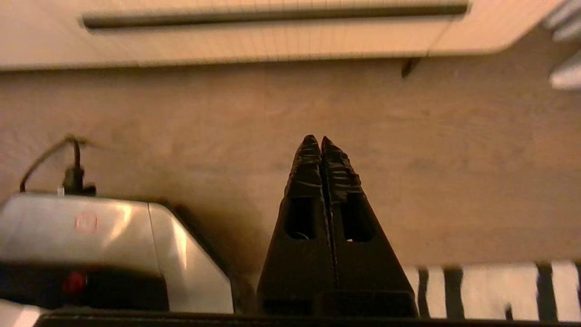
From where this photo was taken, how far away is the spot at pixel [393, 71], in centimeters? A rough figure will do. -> 69 centimeters
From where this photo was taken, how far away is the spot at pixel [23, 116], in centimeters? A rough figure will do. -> 72 centimeters
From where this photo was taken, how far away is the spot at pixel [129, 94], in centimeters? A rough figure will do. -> 71 centimeters
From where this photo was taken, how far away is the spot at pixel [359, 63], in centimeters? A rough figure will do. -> 70 centimeters
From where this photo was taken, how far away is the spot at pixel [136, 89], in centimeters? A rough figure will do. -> 71 centimeters
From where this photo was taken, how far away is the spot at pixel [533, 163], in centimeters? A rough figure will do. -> 63 centimeters
